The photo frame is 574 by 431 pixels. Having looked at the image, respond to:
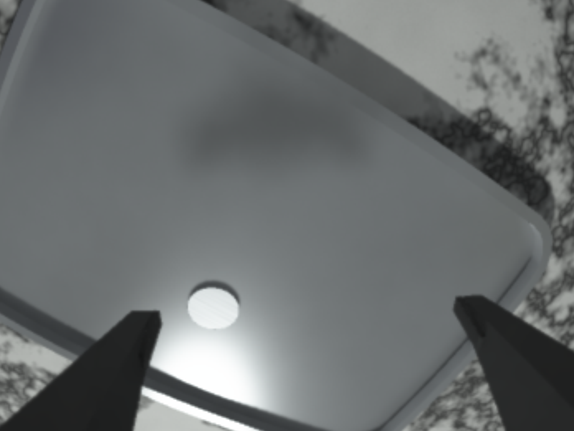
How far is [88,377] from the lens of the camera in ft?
0.272

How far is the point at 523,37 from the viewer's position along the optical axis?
0.162 meters

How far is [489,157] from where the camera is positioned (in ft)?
0.601

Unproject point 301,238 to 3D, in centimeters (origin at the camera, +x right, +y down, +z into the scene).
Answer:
(0.6, 1.0, 18.9)

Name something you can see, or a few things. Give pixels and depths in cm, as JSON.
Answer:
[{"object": "tray", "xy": [235, 195], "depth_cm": 17.9}, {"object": "coin", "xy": [213, 307], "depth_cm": 19.8}]

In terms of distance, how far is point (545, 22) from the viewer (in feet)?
0.523

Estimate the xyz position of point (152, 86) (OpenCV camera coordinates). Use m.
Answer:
(-0.051, -0.049, 0.158)

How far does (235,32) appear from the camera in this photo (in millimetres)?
145

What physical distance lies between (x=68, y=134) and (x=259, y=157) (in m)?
0.079

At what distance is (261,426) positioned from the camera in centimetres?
23.1

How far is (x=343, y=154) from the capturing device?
17.5cm

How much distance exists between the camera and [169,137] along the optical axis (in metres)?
0.167

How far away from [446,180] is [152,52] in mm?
131
